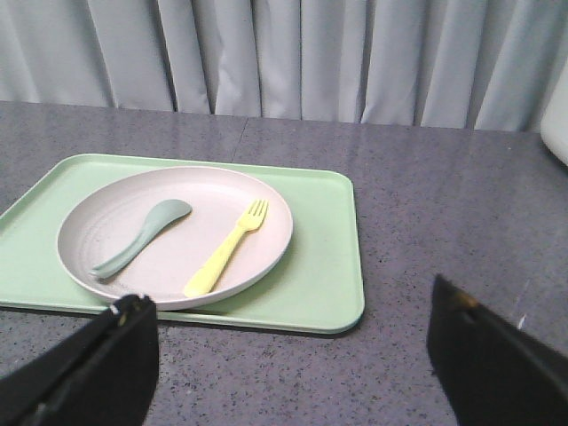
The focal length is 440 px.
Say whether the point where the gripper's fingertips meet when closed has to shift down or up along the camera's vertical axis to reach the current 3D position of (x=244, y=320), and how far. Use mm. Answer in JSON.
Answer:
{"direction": "down", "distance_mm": 66}

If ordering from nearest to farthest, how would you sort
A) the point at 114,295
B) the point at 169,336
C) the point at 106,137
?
1. the point at 169,336
2. the point at 114,295
3. the point at 106,137

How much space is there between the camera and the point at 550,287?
42.3cm

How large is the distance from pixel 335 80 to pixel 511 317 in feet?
1.557

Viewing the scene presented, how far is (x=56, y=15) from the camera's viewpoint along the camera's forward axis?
2.286ft

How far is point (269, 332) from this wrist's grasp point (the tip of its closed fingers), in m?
0.262

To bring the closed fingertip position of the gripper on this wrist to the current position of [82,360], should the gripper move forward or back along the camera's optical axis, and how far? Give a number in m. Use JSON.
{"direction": "back", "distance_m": 0.035}

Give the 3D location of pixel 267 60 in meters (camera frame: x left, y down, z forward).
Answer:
(0.022, -0.234, 0.721)

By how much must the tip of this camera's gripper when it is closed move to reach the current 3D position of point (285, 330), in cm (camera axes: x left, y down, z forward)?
(0.0, 7.6, 25.2)

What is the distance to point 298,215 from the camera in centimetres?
50.6

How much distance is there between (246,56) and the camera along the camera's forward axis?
0.713 metres

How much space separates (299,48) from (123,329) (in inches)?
26.43

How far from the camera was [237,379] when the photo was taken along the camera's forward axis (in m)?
0.330

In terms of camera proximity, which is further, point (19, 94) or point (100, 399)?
point (19, 94)

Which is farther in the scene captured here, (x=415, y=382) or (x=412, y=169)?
(x=412, y=169)

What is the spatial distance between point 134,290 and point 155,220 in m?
0.092

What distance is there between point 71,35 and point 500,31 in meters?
0.672

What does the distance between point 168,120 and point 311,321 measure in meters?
0.487

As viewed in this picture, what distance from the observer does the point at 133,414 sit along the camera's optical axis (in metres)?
0.101

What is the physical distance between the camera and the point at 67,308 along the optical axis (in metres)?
0.373

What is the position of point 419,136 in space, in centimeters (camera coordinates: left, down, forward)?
(-22.6, -10.9, 71.7)

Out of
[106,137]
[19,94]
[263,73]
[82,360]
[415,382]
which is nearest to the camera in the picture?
[82,360]

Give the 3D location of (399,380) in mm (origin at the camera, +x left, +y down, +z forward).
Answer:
(-90, 135, 334)

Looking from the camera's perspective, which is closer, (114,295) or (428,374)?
(428,374)

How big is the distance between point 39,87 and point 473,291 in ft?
2.491

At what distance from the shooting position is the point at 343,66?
72.3 centimetres

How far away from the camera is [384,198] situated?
0.551m
